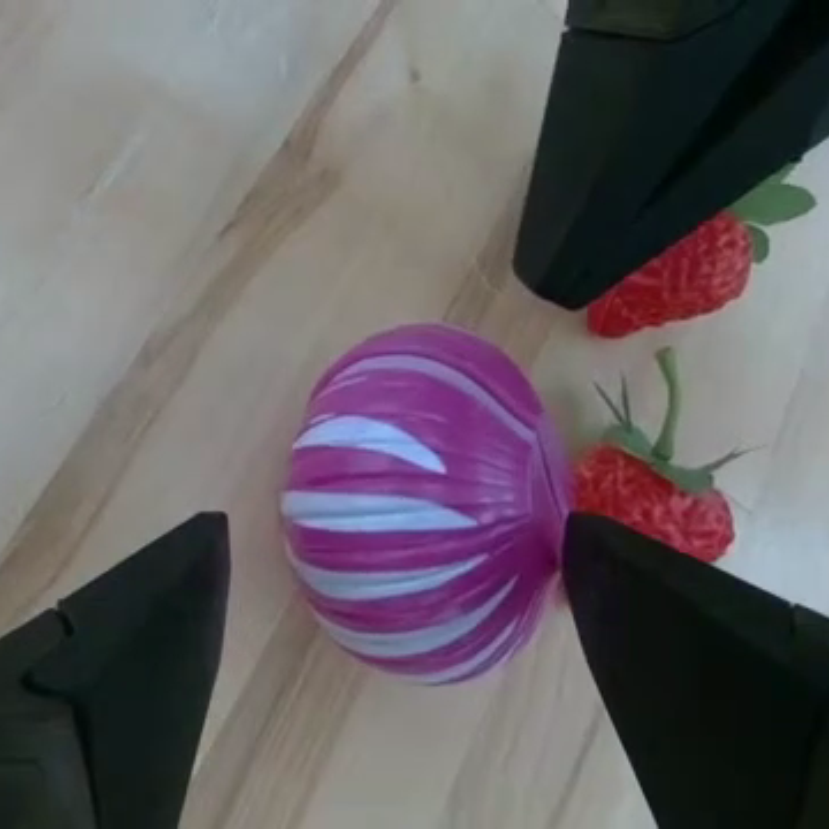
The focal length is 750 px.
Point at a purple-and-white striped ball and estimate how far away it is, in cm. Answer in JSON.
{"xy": [424, 535], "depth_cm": 9.8}
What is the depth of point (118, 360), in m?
0.131
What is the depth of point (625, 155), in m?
0.097
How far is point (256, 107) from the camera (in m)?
0.149
